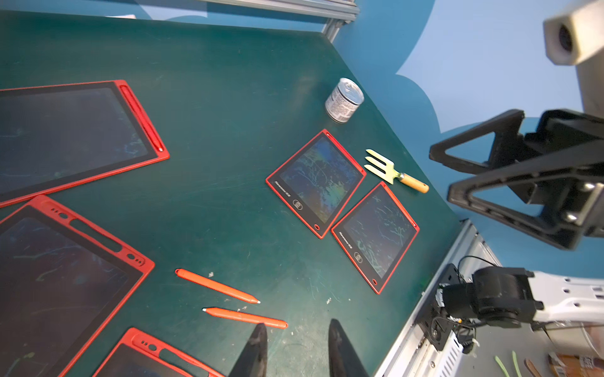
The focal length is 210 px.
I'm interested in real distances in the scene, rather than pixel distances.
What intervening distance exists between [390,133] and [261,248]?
51.3 cm

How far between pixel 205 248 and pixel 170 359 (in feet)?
0.389

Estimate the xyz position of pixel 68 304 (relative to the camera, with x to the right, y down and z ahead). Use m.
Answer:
(-0.234, 0.094, 0.214)

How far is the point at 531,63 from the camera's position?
0.442m

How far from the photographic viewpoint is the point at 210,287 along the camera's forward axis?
0.903 ft

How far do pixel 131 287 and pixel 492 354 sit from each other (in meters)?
0.690

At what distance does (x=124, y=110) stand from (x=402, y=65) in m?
0.651

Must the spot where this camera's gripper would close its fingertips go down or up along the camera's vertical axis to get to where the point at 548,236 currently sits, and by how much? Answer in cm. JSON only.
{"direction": "up", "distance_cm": 3.1}

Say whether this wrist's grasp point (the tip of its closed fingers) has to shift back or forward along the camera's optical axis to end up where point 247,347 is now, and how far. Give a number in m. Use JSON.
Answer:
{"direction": "back", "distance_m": 0.019}

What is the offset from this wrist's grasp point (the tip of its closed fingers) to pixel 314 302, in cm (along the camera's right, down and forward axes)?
(2.5, 9.1, 23.5)

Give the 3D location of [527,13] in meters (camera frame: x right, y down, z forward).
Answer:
(0.454, -0.358, 0.422)

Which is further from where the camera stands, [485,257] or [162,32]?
[485,257]

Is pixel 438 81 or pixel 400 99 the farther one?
pixel 400 99

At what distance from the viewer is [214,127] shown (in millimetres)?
368

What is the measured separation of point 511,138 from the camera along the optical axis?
20.0 cm

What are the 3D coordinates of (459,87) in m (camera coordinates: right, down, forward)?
(0.402, -0.275, 0.527)

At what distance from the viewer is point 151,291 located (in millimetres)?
248

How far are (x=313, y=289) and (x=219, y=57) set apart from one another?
459 mm

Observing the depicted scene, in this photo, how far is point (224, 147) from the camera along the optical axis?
1.188 ft

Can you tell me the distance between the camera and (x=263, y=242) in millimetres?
330

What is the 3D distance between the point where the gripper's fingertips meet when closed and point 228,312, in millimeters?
215

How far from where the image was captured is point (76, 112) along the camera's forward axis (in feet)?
0.925

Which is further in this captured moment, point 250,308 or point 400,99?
point 400,99

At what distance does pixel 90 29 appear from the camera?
33.7cm

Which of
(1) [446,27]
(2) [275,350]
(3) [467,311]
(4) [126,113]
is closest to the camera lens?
(2) [275,350]

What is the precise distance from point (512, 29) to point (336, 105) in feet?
1.243

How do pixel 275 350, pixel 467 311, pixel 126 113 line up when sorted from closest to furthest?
pixel 275 350 < pixel 126 113 < pixel 467 311
